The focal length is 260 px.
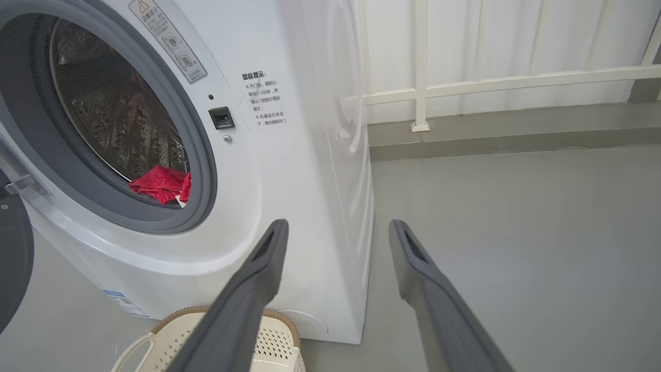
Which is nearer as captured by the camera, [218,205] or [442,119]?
[218,205]

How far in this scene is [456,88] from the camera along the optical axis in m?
1.031

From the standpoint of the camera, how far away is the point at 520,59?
0.941 meters

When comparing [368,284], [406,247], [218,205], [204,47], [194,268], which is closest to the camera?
[406,247]

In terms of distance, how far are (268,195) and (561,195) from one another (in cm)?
90.0

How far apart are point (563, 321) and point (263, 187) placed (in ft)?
2.015

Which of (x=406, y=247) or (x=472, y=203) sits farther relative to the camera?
(x=472, y=203)

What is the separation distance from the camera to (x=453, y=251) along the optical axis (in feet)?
2.178

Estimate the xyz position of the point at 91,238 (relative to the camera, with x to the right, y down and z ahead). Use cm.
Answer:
(-45.1, 5.4, 45.0)

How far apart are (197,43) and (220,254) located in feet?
0.996

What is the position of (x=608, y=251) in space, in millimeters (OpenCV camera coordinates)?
(656, 100, 566)

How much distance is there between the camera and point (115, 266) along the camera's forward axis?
480 mm

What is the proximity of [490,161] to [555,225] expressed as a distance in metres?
0.375

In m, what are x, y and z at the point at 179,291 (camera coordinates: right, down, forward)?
(-0.304, 0.164, 0.492)

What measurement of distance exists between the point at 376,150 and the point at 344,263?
2.698ft

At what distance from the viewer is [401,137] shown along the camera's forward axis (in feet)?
3.659

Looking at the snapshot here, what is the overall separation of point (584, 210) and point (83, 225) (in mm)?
1195

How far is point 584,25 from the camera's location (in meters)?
0.806

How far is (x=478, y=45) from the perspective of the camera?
37.06 inches

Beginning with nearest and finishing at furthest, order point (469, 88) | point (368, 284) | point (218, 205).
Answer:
point (218, 205), point (368, 284), point (469, 88)

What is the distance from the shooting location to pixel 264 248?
93 mm

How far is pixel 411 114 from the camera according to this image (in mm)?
1201

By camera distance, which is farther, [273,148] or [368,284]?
[368,284]
